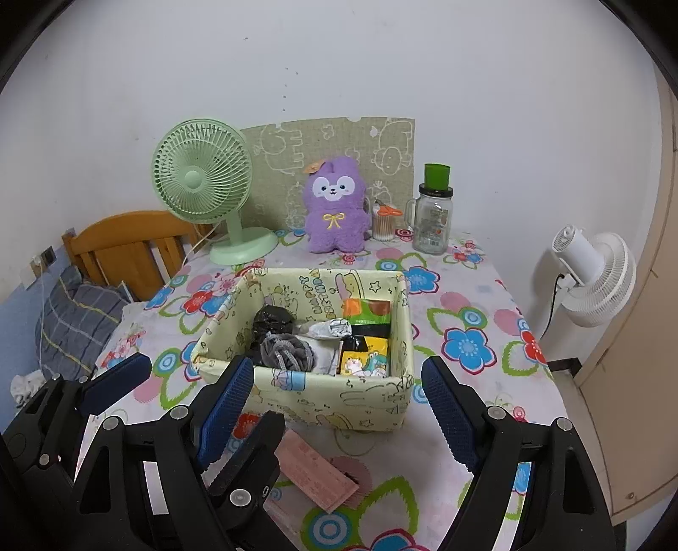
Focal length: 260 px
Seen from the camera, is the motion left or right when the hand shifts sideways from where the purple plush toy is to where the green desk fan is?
Left
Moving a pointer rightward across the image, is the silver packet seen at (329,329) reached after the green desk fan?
Yes
